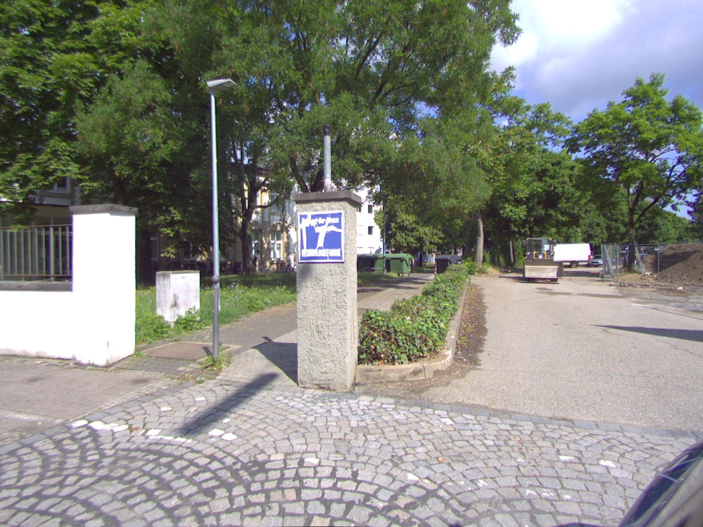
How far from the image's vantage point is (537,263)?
79.7 feet

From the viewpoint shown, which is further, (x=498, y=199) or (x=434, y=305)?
(x=498, y=199)

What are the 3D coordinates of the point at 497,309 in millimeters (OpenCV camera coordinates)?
(3467, 1067, 10766)

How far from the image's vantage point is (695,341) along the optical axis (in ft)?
23.1

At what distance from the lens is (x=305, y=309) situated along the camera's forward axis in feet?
14.8

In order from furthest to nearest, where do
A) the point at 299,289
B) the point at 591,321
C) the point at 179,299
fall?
the point at 591,321
the point at 179,299
the point at 299,289

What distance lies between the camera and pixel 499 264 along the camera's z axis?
118ft

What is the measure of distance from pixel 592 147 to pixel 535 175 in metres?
4.73

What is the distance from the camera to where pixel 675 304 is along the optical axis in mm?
13290

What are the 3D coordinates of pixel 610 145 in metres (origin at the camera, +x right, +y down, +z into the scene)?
(17.25, -7.60, 30.41)

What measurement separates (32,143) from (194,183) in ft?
25.7

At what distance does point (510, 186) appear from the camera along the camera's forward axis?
3382 cm

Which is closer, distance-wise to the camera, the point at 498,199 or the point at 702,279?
the point at 702,279

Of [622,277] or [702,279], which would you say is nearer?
[702,279]

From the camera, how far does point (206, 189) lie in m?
14.1

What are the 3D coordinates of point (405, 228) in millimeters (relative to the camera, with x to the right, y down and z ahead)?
(5619, -3551, 46259)

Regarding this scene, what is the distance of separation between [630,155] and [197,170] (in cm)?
2518

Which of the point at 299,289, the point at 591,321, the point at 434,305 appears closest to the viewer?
the point at 299,289

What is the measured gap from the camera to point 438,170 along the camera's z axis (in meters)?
13.9

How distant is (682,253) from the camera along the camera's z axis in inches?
1189

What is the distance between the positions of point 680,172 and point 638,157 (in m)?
2.20

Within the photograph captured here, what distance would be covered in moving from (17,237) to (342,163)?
654cm

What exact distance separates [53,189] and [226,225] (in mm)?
13680
